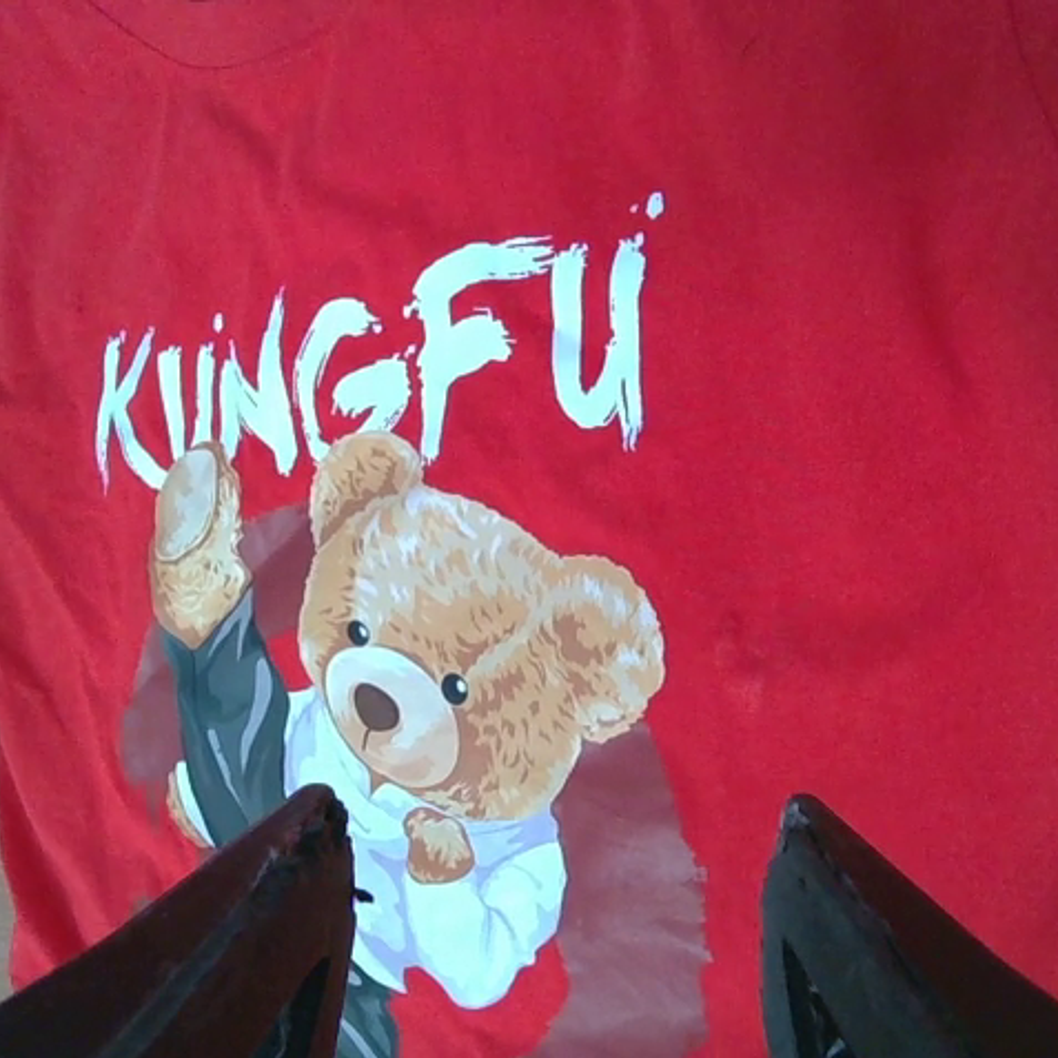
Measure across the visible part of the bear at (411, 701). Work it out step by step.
Actual size ≈ 17.0 cm
Opposite edges: (396, 435), (428, 973)
Apparent size = sqrt((428 - 396)^2 + (973 - 435)^2) = 539 px
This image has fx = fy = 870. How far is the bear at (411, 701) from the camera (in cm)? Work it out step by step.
Depth = focal length * actual size / apparent size = 870 * 17.0 / 539 = 27.4 cm
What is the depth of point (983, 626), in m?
0.178
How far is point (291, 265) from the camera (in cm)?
28.2
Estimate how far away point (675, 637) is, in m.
0.220
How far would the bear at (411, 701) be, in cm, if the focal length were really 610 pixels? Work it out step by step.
Depth = focal length * actual size / apparent size = 610 * 17.0 / 539 = 19.2 cm
